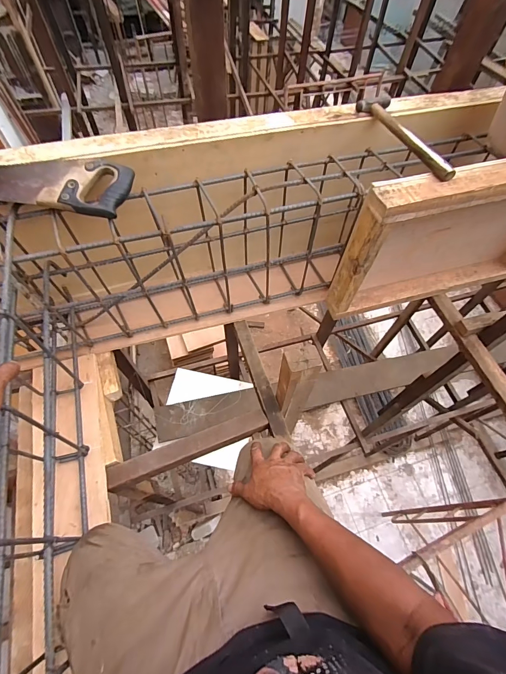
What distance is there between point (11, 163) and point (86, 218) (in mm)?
157

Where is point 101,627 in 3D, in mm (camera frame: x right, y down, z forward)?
(-211, 405, 464)

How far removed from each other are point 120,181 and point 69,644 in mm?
752

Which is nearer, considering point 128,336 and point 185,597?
point 185,597

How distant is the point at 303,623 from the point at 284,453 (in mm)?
283

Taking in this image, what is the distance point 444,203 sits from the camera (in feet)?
2.11

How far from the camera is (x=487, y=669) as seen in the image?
0.25 metres

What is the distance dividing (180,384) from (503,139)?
176.1cm

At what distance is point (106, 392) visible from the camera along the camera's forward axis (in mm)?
847

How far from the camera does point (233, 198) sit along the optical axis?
0.79 meters

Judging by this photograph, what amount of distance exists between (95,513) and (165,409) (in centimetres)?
125.5

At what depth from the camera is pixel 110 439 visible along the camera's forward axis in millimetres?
790

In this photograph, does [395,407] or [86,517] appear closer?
[86,517]

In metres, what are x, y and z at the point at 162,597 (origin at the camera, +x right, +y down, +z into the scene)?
(-0.130, 0.375, 0.480)

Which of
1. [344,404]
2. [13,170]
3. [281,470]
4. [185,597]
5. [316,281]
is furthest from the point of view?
[344,404]

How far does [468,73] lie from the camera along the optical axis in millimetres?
825

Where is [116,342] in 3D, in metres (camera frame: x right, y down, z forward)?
(-0.367, 0.015, 0.900)

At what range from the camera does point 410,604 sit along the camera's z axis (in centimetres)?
35.2

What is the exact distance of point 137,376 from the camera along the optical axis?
6.010 ft

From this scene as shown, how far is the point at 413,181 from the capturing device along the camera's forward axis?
64.4cm

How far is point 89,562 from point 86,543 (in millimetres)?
53

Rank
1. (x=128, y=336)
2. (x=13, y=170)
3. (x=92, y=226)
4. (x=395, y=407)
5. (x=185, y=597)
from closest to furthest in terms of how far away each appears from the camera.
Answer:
1. (x=185, y=597)
2. (x=13, y=170)
3. (x=92, y=226)
4. (x=128, y=336)
5. (x=395, y=407)

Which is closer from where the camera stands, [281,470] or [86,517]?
[281,470]
